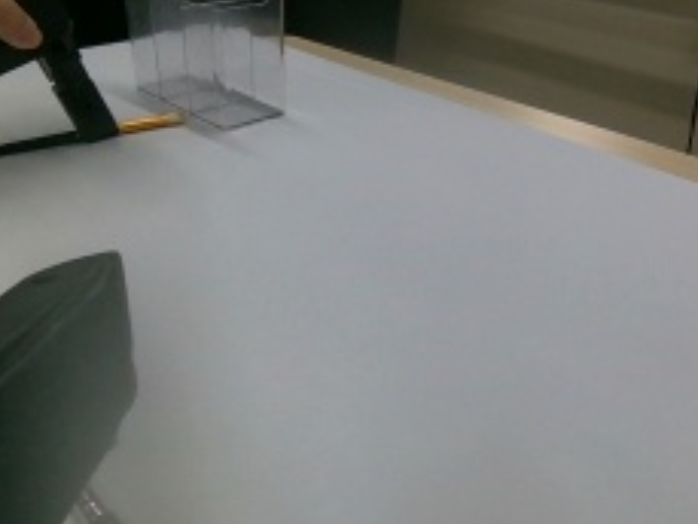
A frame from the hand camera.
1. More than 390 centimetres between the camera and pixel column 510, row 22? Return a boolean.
false
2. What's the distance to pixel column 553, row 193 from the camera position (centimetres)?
The camera is 40.5 centimetres from pixel column 553, row 193.
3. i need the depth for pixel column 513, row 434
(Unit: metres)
About 0.239 metres from the camera.
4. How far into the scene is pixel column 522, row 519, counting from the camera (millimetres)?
Approximately 209 millimetres.
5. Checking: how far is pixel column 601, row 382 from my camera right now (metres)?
0.261 metres from the camera.
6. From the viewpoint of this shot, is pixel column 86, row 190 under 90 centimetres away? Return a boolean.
true
